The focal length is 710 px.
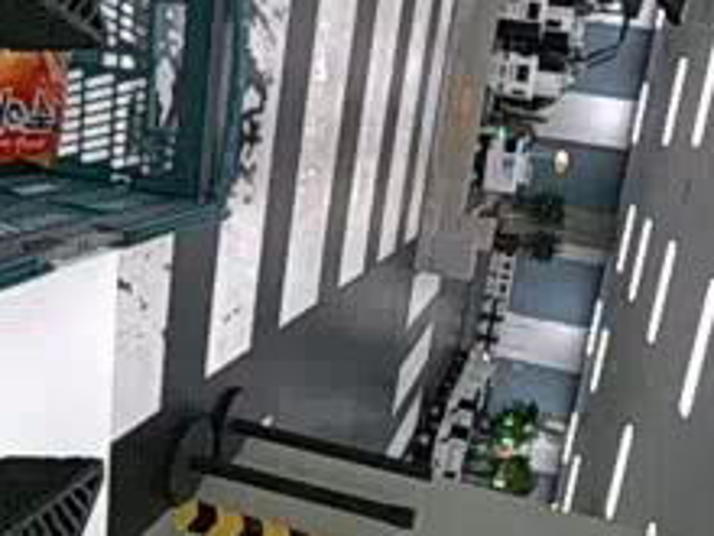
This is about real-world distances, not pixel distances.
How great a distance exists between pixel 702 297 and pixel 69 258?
701.1cm

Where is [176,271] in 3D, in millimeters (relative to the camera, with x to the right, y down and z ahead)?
(-595, 10, 2345)

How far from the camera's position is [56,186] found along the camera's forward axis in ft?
1.648

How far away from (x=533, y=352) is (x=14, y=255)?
13.754 metres

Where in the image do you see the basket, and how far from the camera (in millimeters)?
(24, 216), 403 millimeters

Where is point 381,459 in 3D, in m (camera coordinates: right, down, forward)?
(0.101, 0.784, 2.899)

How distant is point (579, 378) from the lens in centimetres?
1333.0

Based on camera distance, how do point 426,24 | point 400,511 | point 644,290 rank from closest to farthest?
point 400,511
point 426,24
point 644,290

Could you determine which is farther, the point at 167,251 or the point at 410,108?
the point at 410,108

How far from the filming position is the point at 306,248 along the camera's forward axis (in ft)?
11.817

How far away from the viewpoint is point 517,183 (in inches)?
369.55

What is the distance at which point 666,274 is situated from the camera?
830.4 cm

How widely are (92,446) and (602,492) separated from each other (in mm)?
9726

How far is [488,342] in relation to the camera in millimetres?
13809

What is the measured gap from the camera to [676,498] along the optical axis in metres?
5.966

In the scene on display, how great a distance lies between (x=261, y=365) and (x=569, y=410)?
11285 millimetres

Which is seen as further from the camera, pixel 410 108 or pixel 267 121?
pixel 410 108

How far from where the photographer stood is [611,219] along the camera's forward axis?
12.883 metres
